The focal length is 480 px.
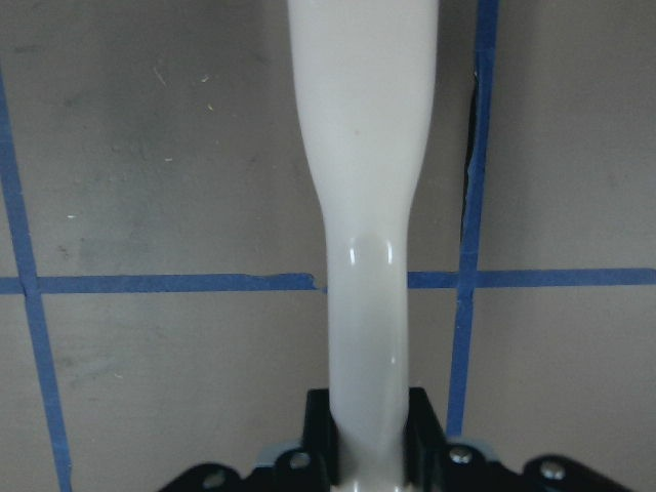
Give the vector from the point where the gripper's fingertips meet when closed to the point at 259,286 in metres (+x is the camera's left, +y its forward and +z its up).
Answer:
(0.050, 0.099, 0.037)

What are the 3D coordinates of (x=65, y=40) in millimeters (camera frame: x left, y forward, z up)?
(124, 222, 97)

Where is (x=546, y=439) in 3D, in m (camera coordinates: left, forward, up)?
(-0.133, 0.291, -0.117)

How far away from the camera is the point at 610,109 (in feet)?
0.771

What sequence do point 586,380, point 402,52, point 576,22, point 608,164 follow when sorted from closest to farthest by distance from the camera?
1. point 402,52
2. point 576,22
3. point 608,164
4. point 586,380

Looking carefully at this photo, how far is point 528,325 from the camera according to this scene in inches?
10.57

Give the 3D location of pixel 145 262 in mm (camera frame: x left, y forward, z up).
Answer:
(98, 254, -8)

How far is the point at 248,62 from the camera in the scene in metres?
0.226

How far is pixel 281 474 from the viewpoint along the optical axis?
108 mm

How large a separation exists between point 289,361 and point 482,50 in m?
0.191

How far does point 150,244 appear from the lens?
0.825 feet

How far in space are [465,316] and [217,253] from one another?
141 mm

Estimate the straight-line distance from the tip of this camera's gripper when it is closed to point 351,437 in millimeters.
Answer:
28

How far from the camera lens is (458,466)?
0.357 feet

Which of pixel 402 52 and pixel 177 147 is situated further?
pixel 177 147

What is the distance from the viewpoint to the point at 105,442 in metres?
0.286

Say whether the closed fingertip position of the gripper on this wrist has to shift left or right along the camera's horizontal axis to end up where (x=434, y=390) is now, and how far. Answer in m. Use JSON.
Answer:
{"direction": "right", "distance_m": 0.049}

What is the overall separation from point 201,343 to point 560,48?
23.9 centimetres

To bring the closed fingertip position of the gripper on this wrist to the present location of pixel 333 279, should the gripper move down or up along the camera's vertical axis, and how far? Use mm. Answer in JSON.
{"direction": "up", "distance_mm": 49}

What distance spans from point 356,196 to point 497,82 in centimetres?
14.1

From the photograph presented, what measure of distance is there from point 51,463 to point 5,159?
0.185m

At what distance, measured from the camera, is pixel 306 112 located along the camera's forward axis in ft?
0.421

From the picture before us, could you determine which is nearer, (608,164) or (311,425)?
(311,425)

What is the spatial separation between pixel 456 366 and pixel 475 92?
0.151 m

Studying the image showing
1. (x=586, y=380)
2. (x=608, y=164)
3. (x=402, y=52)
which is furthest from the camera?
(x=586, y=380)

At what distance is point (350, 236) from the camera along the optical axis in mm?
130

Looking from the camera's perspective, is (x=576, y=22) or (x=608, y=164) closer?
(x=576, y=22)
